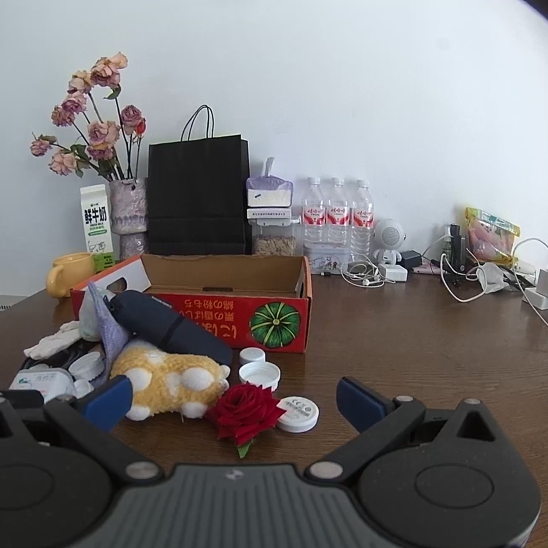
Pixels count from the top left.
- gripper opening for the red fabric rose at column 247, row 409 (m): 0.053
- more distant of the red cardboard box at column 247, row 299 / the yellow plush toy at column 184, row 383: red cardboard box
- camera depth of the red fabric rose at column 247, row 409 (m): 0.235
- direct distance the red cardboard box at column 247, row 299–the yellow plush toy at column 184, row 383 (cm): 14.0
